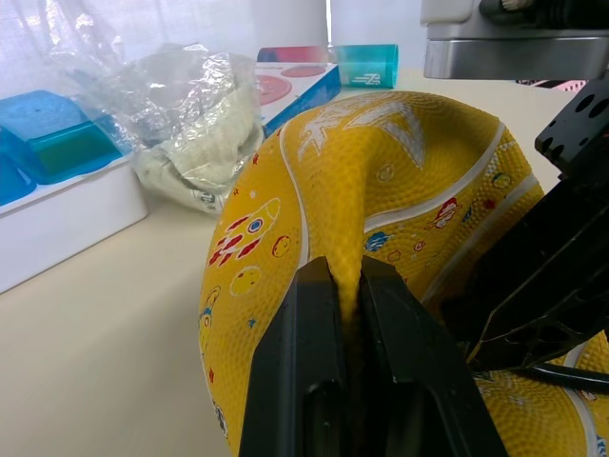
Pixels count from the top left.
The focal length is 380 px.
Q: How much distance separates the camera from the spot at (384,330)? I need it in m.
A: 0.065 meters
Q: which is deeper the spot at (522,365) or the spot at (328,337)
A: the spot at (522,365)
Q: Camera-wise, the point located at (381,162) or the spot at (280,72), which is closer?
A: the point located at (381,162)
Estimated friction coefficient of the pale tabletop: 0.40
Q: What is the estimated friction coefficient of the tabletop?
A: 0.40
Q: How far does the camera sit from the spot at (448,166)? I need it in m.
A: 0.121 meters
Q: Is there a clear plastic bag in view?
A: Yes, behind the fabric.
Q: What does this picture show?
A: A dark gripper is pinching a yellow cloth item printed with rockets and planets above a pale tabletop, with a clear plastic bag, a white container and other items behind it.
